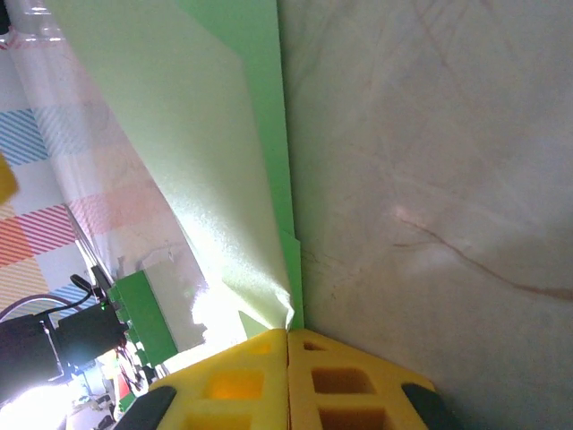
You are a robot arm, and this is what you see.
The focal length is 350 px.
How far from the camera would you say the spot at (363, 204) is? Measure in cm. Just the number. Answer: 6.2
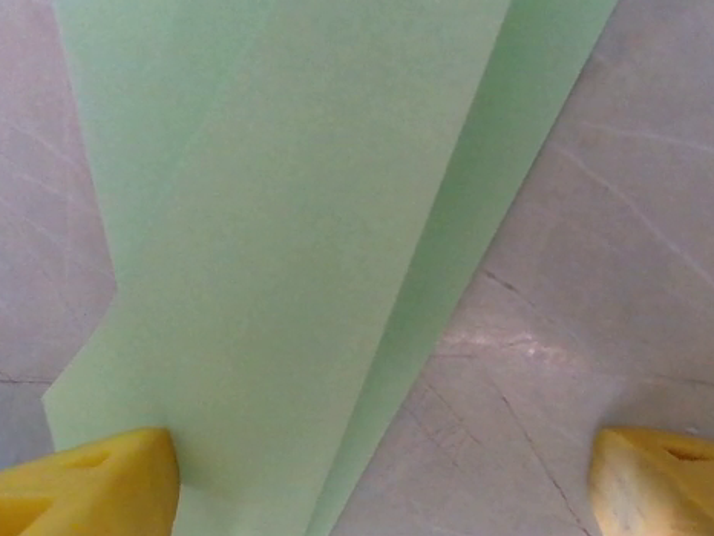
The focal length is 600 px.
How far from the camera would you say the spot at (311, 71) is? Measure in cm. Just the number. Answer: 7.8
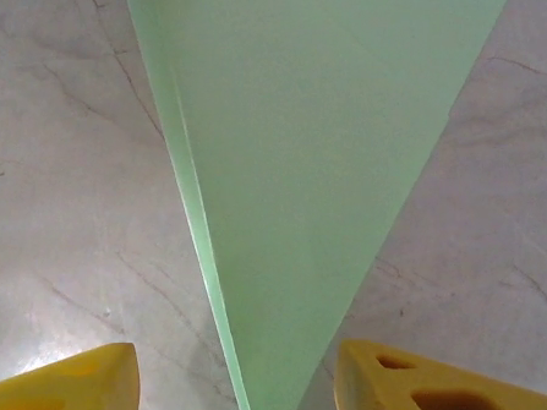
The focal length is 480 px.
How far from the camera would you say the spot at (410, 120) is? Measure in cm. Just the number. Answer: 11.9
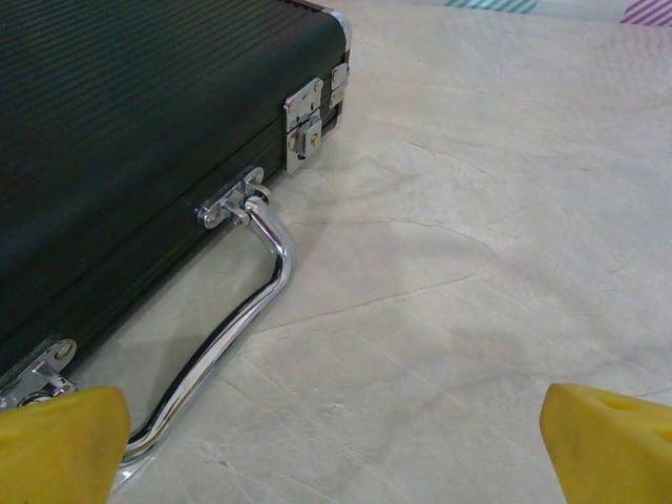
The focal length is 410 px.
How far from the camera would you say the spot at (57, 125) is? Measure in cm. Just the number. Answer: 12.4
